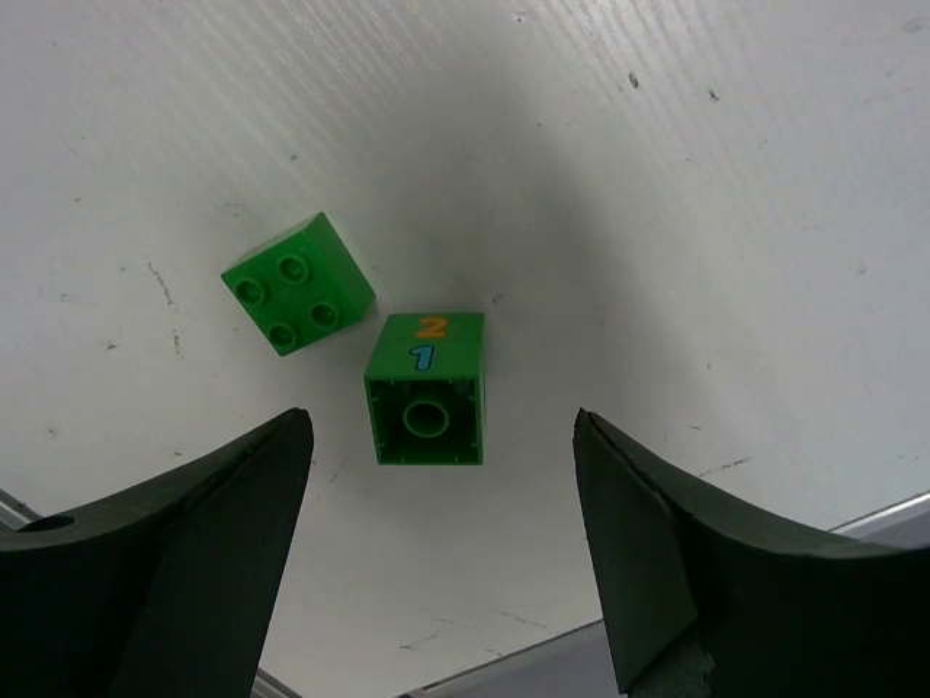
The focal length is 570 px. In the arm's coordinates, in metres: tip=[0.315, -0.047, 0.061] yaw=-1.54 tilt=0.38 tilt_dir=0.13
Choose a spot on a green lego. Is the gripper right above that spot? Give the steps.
Green lego: at (301, 287)
Spot straight below the gripper: (445, 394)
Error right in the picture ≈ -0.043 m
Error up in the picture ≈ 0.023 m
Picture right, in the arm's axes = (cos(yaw), sin(yaw)) = (cos(-1.54), sin(-1.54)) = (0.031, -1.000)
Picture up, in the arm's axes = (-sin(yaw), cos(yaw)) = (1.000, 0.031)
Move = error right * picture right + error up * picture up = -0.043 * (0.031, -1.000) + 0.023 * (1.000, 0.031) = (0.022, 0.044) m
Goal = tip + move = (0.315, -0.047) + (0.022, 0.044) = (0.337, -0.003) m
Distance to move = sqrt(0.022^2 + 0.044^2) = 0.049 m
Lined up (within 0.02 m)? 0.049 >= 0.02, so no
